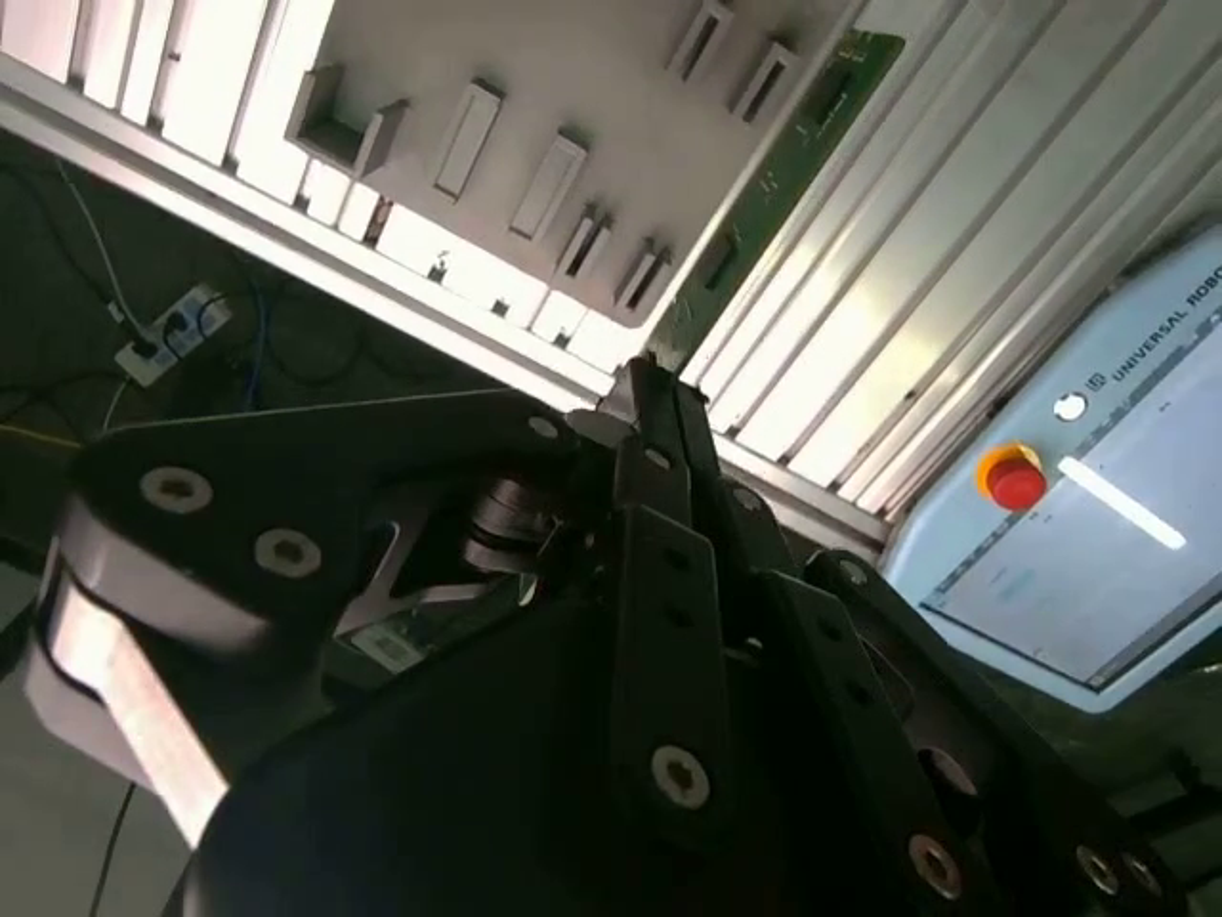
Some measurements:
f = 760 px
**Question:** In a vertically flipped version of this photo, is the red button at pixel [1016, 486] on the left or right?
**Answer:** Right

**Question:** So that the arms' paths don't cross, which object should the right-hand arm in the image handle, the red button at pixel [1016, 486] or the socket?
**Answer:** The red button

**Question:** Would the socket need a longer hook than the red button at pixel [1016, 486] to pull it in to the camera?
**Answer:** Yes

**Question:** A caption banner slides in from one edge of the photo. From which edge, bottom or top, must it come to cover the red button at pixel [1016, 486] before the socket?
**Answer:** Bottom

